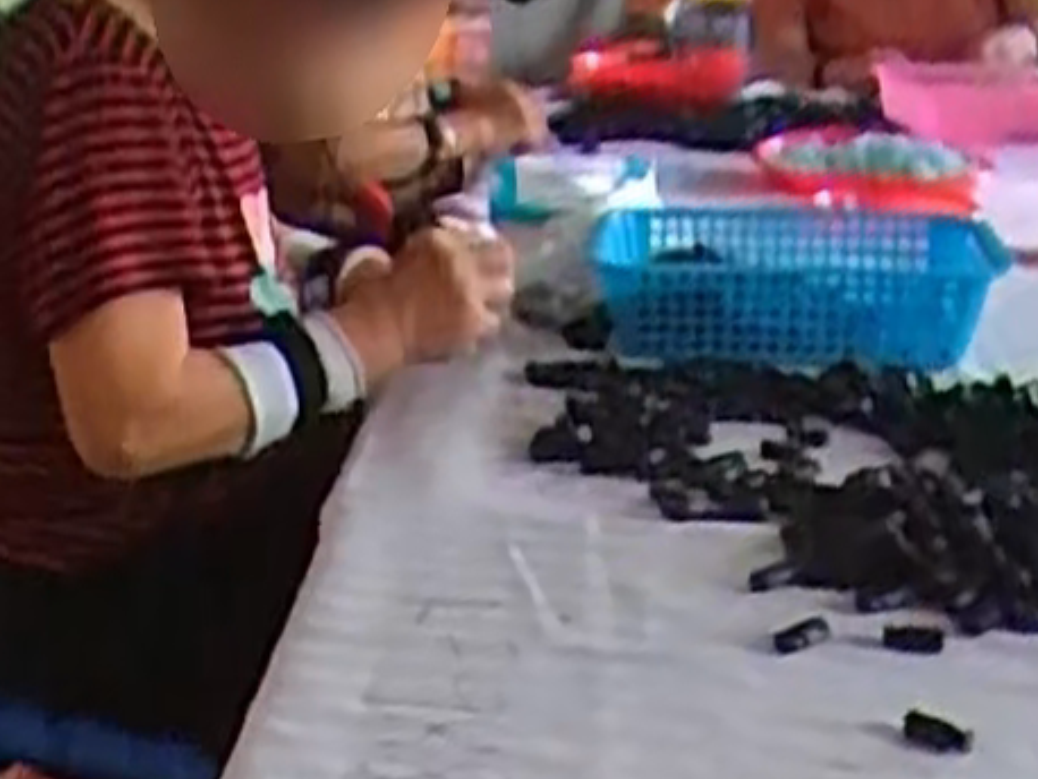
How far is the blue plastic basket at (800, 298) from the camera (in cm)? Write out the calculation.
Endpoints: (589, 253), (1008, 269)
True size ≈ 32.2 cm
Apparent size = √((1008 − 589)² + (269 − 253)²) = 419 px
Focal length ≈ 1670 px
Depth = focal length × true size ÷ apparent size = 1670 × 32.2 ÷ 419 = 128.3 cm
